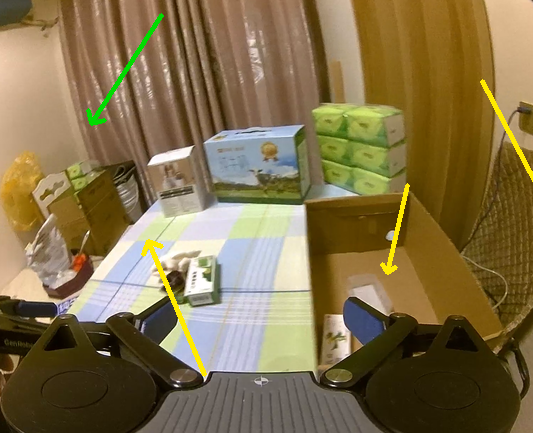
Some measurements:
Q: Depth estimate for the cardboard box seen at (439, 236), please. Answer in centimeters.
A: 34.5
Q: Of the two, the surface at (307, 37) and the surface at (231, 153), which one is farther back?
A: surface at (307, 37)
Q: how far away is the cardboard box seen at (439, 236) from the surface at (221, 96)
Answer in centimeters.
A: 147.2
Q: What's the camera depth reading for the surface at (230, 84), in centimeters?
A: 143.2
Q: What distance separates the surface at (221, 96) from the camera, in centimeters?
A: 149.0
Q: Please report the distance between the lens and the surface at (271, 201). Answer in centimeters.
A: 76.1
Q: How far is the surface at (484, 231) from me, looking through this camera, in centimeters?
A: 66.8
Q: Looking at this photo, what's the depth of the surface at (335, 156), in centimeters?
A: 75.3
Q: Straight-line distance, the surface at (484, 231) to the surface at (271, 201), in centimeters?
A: 72.2
